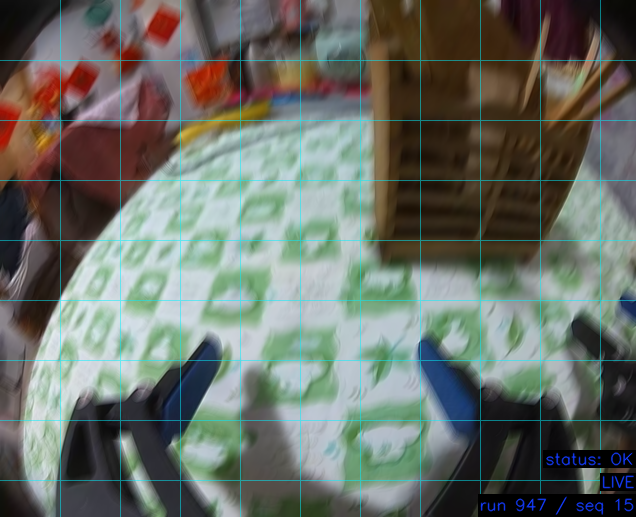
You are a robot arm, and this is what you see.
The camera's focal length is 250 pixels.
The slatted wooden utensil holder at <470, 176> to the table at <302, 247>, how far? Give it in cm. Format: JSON {"answer_cm": 12.5}
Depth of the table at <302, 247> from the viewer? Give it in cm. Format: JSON {"answer_cm": 18.2}
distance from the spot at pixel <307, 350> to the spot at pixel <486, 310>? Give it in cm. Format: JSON {"answer_cm": 12.0}
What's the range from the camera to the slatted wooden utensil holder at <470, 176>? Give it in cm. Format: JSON {"answer_cm": 10.7}
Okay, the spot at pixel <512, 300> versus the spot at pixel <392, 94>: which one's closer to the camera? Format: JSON {"answer": "spot at pixel <392, 94>"}
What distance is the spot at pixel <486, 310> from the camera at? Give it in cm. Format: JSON {"answer_cm": 13.4}
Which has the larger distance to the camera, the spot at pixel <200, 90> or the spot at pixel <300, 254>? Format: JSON {"answer": "spot at pixel <200, 90>"}
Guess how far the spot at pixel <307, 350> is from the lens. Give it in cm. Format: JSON {"answer_cm": 13.2}
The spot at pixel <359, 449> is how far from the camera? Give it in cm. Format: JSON {"answer_cm": 9.5}
